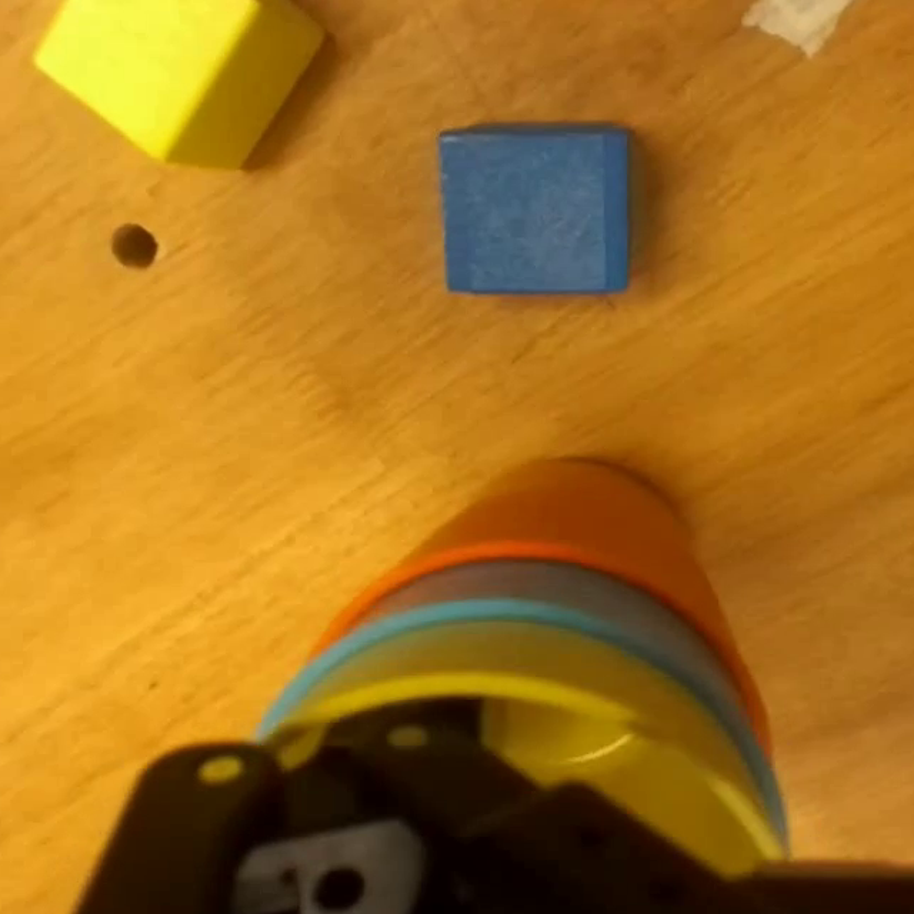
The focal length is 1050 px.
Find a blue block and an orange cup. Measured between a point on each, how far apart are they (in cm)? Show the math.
Blue block: pixel (533, 179), depth: about 18.7 cm
Orange cup: pixel (571, 510), depth: about 19.5 cm
Offset across the image: about 6.0 cm
Depth offset = 19.5 - 18.7 = 0.8 cm
Total distance = sqrt(offset across the image^2 + depth offset^2) = sqrt(6.0^2 + 0.8^2) = 6.1 cm
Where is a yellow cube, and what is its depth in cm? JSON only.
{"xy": [184, 60], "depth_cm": 18.5}
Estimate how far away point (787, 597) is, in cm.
24.7
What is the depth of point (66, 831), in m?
0.285
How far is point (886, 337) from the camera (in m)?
0.223
